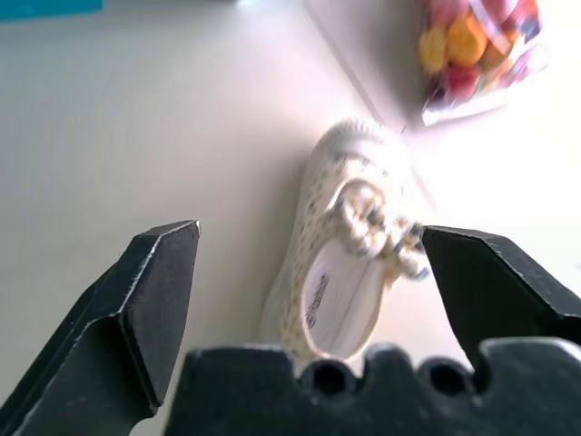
Prompt: Work out which of the spot at (138,322) and the spot at (268,84) is closer to the camera.
Response: The spot at (138,322).

Prompt: So how far is the spot at (459,266) from the spot at (138,322) (cm)? A rough figure will do.
Response: Approximately 7cm.

Prompt: From the camera, how far is the spot at (340,23) (cm)? A rough figure will do.
Response: Approximately 28cm.

Prompt: How far would I have to move to get from the spot at (340,23) to the spot at (439,217) in a straight line (cm)? A rough figure will do.
Response: Approximately 17cm.

Prompt: Which sits further from the lens, the spot at (459,266) or the spot at (439,217)?
Response: The spot at (439,217).

